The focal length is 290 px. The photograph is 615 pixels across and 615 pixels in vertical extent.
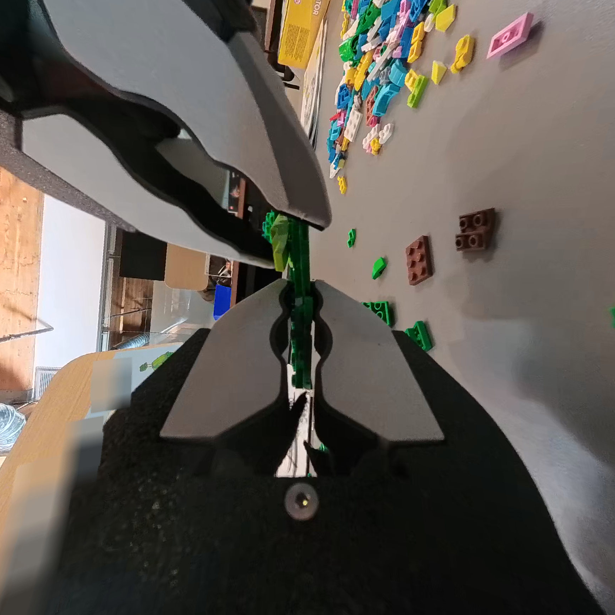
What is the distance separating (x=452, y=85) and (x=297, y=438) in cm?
37.9

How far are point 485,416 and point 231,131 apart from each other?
9.6 centimetres

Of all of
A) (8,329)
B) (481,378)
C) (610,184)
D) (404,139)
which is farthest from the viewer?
(8,329)

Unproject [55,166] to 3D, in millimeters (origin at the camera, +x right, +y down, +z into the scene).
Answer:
(-84, -47, 91)

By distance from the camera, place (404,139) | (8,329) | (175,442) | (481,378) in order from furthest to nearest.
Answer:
(8,329)
(404,139)
(481,378)
(175,442)

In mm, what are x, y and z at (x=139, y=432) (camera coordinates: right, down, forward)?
(-38, 28, 63)

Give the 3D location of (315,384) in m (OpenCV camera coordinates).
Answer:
(0.002, 0.021, 0.078)

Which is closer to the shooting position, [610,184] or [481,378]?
[610,184]

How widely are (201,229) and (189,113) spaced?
38 mm

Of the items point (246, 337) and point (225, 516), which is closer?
point (225, 516)

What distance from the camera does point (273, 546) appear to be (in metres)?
0.04

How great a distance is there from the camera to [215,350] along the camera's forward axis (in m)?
0.09

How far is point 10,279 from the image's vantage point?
3.09 m

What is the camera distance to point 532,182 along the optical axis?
0.11 metres

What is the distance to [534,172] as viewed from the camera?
106 mm

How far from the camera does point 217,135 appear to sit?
0.07m

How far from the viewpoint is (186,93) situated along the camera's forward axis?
0.07m

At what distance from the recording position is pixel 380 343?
0.09 m

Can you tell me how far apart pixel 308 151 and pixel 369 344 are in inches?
2.40

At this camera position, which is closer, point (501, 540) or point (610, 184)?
point (501, 540)

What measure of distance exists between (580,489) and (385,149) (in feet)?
0.72

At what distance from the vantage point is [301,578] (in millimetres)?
42

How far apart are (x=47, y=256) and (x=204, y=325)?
1949 mm
